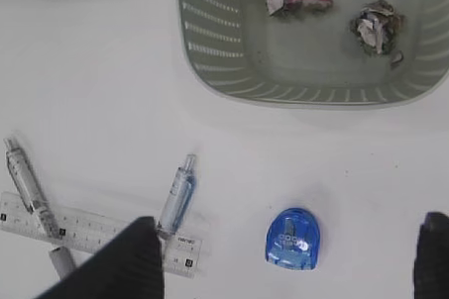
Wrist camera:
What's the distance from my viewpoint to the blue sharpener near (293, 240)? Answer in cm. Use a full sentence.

Seen from the camera, the blue sharpener near (293, 240) lies at a depth of 33.2 centimetres.

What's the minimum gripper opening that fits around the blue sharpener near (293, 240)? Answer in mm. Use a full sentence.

The width of the blue sharpener near (293, 240) is 36 millimetres.

